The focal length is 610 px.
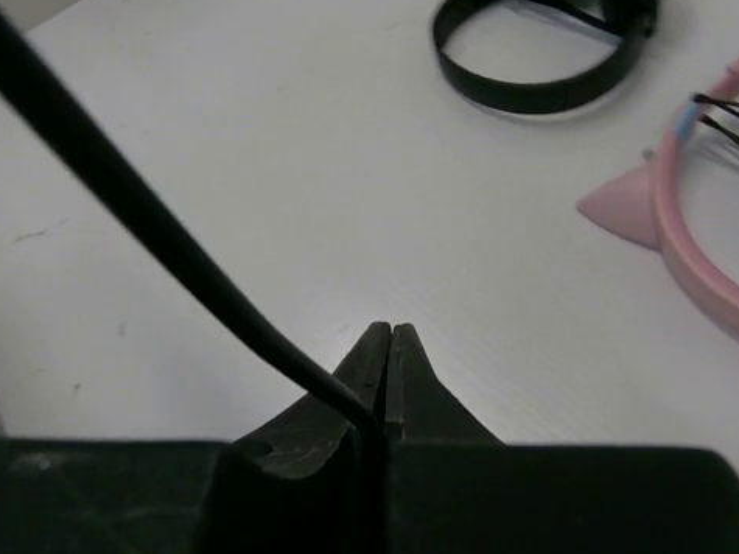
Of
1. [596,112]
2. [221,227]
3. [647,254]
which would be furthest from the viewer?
[221,227]

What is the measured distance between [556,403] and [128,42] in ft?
1.587

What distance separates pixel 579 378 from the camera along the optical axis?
0.294 m

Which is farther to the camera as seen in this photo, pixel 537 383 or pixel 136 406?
pixel 136 406

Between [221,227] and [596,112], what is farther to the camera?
[221,227]

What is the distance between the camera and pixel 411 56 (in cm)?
44.9

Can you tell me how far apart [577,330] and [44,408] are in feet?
1.003

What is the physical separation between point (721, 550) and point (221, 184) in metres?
0.424

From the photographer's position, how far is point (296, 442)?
79 millimetres

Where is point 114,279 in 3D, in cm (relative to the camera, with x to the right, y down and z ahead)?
(-16.5, 0.1, 40.8)

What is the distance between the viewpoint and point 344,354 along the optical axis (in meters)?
0.336

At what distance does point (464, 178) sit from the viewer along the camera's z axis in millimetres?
377

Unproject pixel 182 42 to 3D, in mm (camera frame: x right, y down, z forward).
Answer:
(-160, -202, 531)

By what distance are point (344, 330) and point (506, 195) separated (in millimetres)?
126

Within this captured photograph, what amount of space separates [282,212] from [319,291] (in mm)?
70

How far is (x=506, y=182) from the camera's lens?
1.202 ft

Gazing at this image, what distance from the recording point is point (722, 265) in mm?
304

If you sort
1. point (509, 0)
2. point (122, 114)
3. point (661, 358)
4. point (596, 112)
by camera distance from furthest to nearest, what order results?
point (122, 114), point (509, 0), point (596, 112), point (661, 358)

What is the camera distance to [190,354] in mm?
362

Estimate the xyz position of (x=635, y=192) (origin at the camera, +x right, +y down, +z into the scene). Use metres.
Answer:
(0.143, -0.046, 0.317)

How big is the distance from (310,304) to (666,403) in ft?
0.643

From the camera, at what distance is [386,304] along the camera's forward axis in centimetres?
34.5
